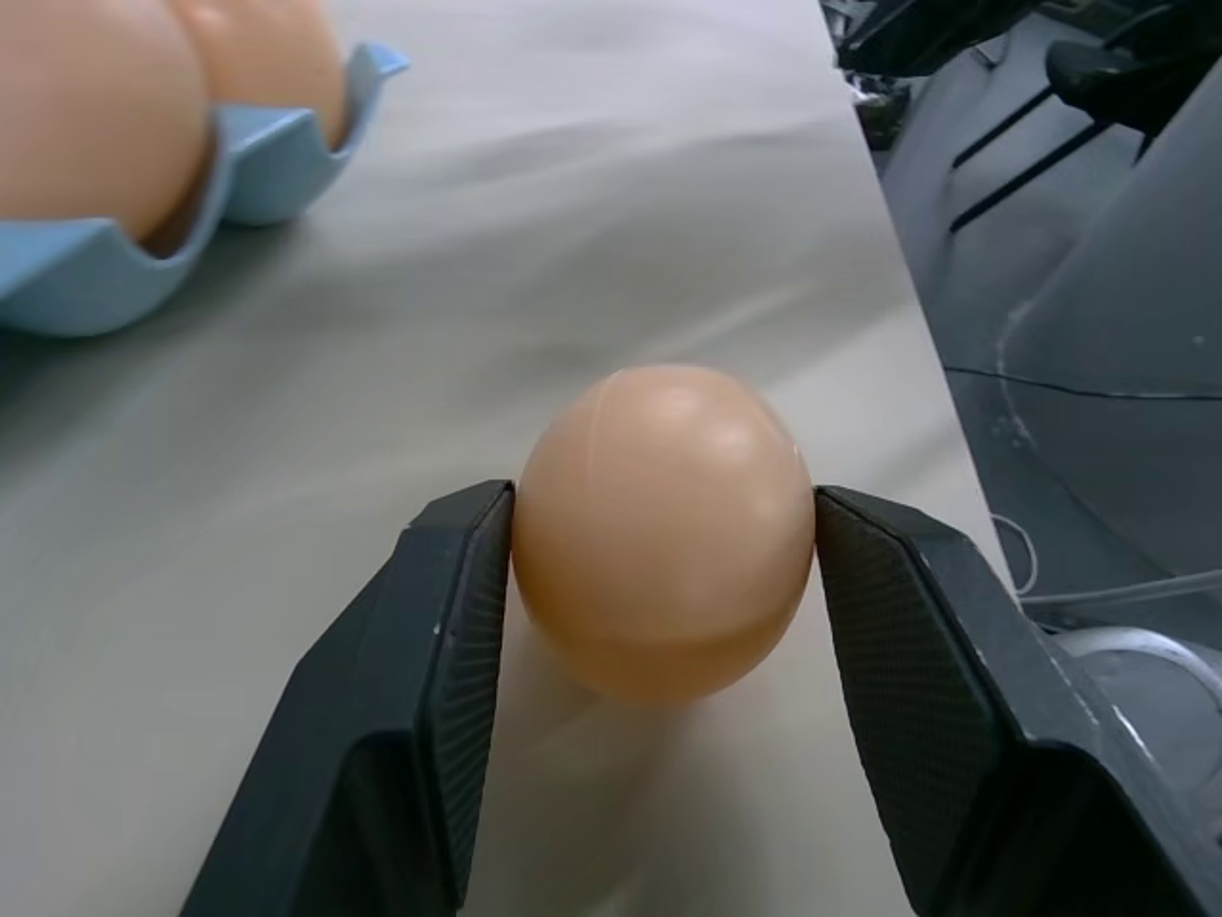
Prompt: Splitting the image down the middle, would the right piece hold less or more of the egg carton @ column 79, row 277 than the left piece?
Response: less

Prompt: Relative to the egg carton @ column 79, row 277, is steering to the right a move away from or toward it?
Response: away from

